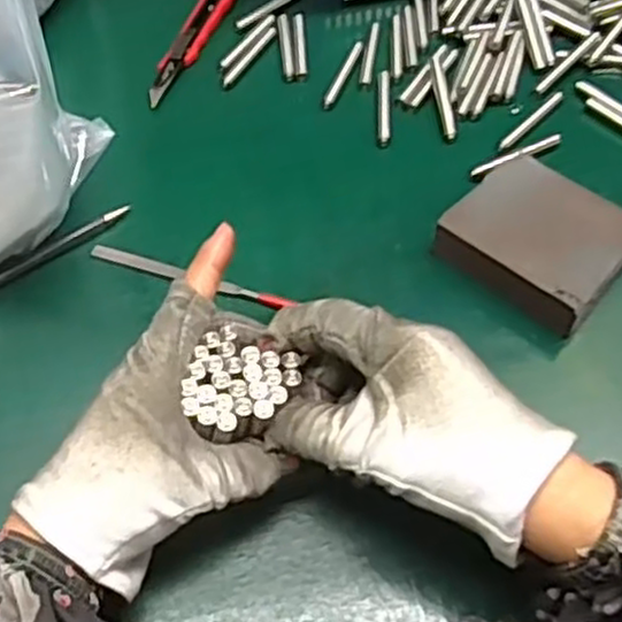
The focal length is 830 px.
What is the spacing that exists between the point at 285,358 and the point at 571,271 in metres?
0.152

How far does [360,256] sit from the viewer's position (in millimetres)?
450

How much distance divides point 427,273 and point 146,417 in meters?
0.182

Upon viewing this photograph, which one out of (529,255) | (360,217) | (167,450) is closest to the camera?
(167,450)

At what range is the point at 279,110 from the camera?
0.506m

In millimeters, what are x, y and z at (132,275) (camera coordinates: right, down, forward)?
(-95, -19, 441)

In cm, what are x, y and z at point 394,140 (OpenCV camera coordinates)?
(4.9, -10.1, 49.0)

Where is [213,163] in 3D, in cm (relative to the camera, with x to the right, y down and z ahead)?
(-5.8, -8.8, 48.7)

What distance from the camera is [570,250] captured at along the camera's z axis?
408 mm

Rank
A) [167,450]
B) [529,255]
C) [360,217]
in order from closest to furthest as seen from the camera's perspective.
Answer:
[167,450] < [529,255] < [360,217]

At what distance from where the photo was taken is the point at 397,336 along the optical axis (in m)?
0.320

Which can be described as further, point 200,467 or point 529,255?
point 529,255

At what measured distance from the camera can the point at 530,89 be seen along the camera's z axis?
0.512 metres

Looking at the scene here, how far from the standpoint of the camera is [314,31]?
53.7cm

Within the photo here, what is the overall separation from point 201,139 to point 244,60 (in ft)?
0.224

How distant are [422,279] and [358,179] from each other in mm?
77

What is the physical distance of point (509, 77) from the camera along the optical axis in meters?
0.512

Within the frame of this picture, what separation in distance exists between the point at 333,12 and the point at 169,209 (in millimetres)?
193

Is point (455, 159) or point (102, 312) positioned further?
point (455, 159)

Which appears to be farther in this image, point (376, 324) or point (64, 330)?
point (64, 330)

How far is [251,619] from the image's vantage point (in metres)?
0.346

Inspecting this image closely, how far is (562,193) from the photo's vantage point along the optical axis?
0.431 meters

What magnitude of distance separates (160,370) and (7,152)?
12.8cm
